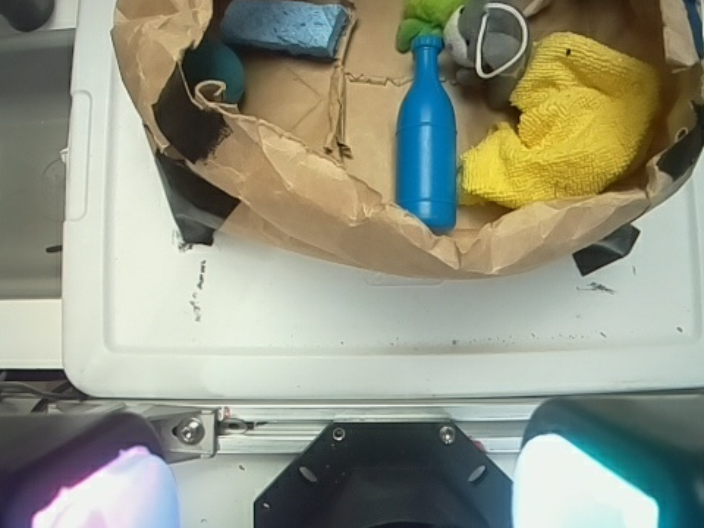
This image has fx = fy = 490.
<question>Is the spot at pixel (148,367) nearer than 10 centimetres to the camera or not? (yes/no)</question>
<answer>no</answer>
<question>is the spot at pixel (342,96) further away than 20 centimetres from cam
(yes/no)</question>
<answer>yes</answer>
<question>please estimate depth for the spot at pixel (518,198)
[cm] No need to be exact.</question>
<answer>approx. 26 centimetres</answer>
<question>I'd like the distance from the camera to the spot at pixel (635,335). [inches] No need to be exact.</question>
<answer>approx. 12 inches</answer>
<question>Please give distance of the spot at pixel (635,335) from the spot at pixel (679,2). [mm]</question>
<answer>approx. 189 millimetres</answer>
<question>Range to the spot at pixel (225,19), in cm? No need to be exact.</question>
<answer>approx. 28 centimetres</answer>
